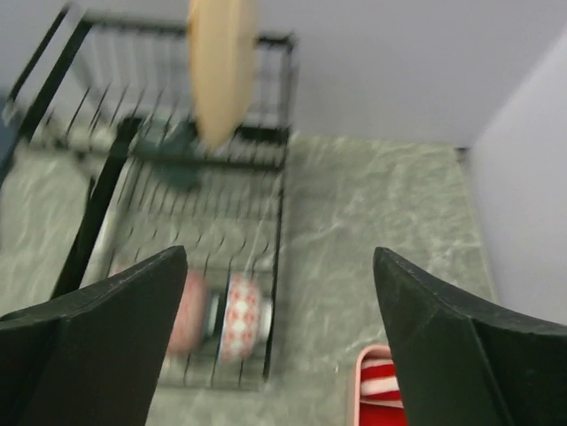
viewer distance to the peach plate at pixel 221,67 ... 289 millimetres.
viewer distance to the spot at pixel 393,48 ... 521 millimetres.
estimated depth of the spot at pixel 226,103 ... 311 millimetres.
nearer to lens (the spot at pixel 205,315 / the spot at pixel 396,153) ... The spot at pixel 205,315.
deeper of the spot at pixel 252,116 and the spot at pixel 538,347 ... The spot at pixel 252,116.
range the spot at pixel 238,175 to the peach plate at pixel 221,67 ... 341 millimetres.
